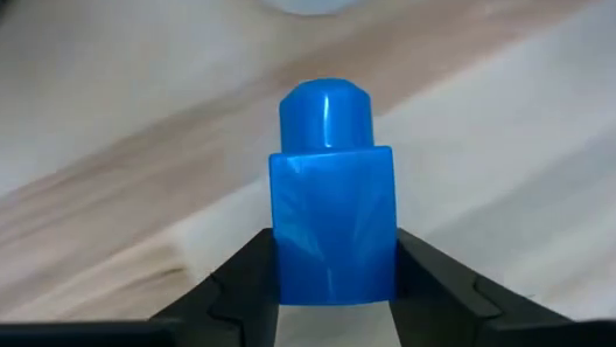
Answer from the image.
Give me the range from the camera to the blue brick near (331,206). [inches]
3.5 inches.
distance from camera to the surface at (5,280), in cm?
12.2 centimeters.
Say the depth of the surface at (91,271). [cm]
12.3 centimeters.
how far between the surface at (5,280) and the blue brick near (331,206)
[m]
0.115 meters.
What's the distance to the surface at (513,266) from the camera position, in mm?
127 millimeters.
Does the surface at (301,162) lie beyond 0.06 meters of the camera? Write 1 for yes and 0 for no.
1
